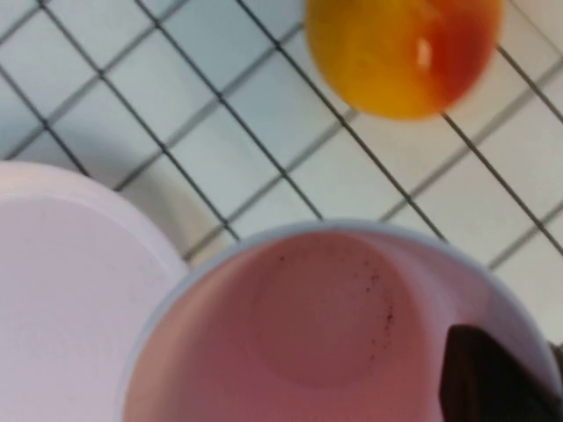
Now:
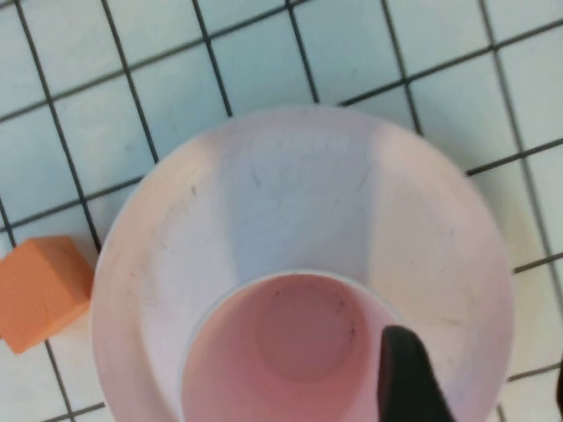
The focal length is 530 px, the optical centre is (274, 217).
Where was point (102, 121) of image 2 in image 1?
out of view
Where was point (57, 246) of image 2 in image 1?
out of view
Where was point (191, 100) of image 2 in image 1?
out of view
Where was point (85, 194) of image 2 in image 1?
out of view
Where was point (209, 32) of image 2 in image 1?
out of view
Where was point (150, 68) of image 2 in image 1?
out of view
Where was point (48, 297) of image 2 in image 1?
out of view
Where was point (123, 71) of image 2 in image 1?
out of view
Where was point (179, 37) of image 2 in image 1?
out of view
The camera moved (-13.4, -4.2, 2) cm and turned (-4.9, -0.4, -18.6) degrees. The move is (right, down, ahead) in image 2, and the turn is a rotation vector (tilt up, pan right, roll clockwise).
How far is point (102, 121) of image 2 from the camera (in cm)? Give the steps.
Same point in image 1: out of view, so can't triangulate
Depth ≈ 30.3 cm
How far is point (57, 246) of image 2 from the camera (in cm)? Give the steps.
Same point in image 1: out of view, so can't triangulate
Depth ≈ 28.6 cm
